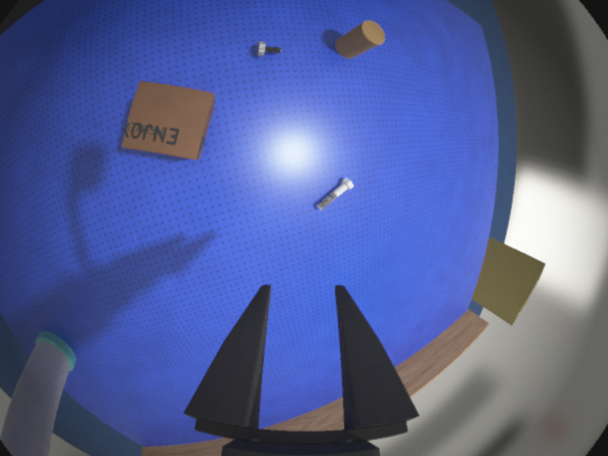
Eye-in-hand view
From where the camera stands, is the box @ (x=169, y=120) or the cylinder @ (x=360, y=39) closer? the box
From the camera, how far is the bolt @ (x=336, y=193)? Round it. approx. 0.29 m
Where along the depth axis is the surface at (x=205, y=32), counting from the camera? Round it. approx. 0.17 m
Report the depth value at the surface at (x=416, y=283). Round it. approx. 0.46 m
